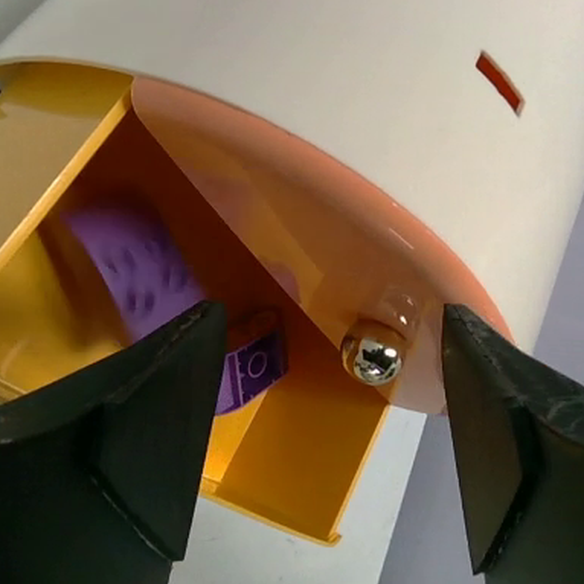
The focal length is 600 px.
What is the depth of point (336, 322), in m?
0.22
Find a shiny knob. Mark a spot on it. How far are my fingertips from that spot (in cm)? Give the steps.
Where the fingertips would meet: pixel (331, 315), depth ≈ 14.9 cm
Shiny knob: pixel (372, 348), depth ≈ 20.3 cm
Ahead = object depth - fingertip depth = 20.3 - 14.9 = 5.4 cm
Right of the fingertips ≈ 1.2 cm
Down from the fingertips ≈ 1.7 cm
Total distance = sqrt(ahead^2 + right^2 + down^2) = sqrt(5.4^2 + 1.2^2 + 1.7^2) = 5.8 cm
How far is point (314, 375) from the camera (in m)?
0.33
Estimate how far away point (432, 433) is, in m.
0.83
